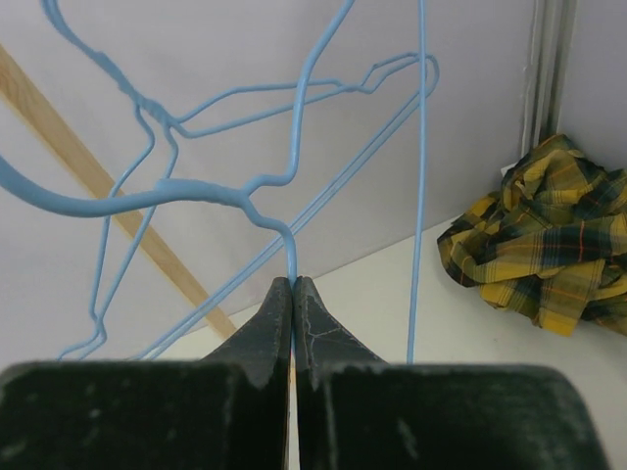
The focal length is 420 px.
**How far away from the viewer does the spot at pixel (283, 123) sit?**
54.1 centimetres

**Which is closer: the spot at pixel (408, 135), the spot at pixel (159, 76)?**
the spot at pixel (159, 76)

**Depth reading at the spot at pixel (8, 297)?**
58.4 centimetres

